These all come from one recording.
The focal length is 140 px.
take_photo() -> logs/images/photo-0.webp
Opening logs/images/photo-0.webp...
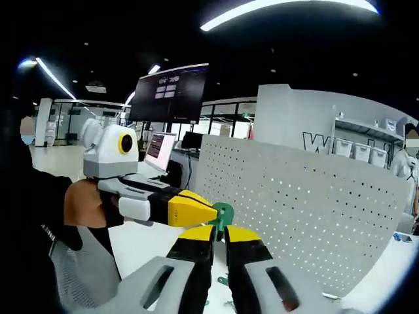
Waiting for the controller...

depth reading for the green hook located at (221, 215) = 13.3 cm.
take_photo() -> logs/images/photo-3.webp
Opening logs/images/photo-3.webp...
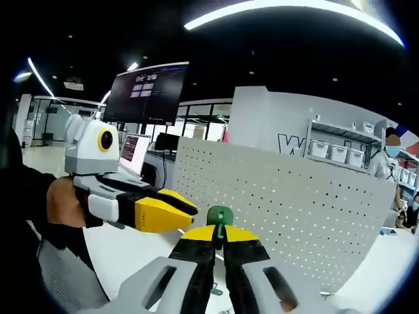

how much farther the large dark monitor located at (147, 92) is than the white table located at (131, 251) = 30.9 cm.
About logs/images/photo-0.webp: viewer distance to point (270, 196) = 33.4 cm.
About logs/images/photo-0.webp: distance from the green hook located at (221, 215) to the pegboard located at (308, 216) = 25.4 cm.
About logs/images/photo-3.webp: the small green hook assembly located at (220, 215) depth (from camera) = 11.8 cm.
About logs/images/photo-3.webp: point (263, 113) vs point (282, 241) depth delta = 232.6 cm.
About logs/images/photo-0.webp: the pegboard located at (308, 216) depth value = 25.5 cm.
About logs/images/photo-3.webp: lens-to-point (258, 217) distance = 32.1 cm.
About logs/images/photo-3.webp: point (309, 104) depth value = 217.8 cm.
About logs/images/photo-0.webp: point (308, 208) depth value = 25.8 cm.
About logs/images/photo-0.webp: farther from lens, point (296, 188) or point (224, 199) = Point (224, 199).
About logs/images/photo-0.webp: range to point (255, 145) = 37.3 cm.
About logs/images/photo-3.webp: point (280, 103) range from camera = 252.5 cm.
